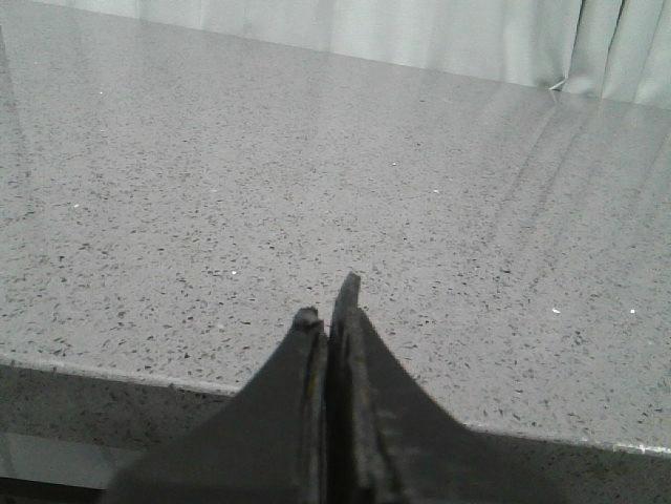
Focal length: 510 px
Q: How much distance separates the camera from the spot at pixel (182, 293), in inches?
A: 9 inches.
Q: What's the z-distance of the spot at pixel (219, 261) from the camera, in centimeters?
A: The depth is 25 centimeters.
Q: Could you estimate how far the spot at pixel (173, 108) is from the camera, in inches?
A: Somewhere near 17 inches.
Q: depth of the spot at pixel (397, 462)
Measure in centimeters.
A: Maybe 6 centimeters.
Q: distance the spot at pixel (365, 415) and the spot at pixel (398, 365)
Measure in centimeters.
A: Around 2 centimeters, point to point.
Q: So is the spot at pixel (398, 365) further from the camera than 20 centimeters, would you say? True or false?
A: false
